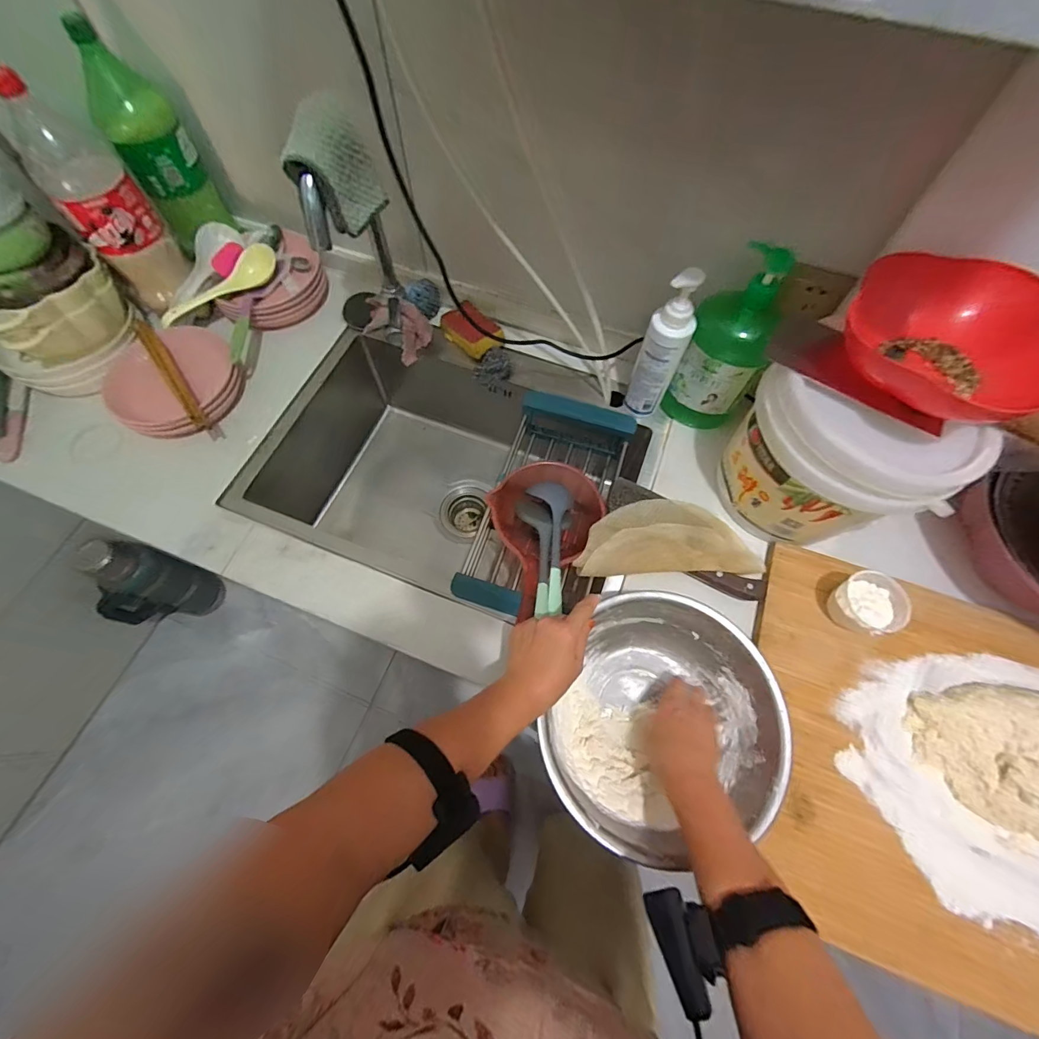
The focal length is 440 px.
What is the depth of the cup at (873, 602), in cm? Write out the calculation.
Endpoints: (825, 602), (911, 602)
True span ~ 10.9 cm
Span in the image = 911 - 825 = 86 px
Depth = focal length * true span / span in the image = 440 * 10.9 / 86 = 55.8 cm
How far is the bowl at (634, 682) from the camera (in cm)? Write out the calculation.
Endpoints: (663, 591), (663, 870)
True span ~ 32.1 cm
Span in the image = 870 - 591 = 279 px
Depth = focal length * true span / span in the image = 440 * 32.1 / 279 = 50.6 cm
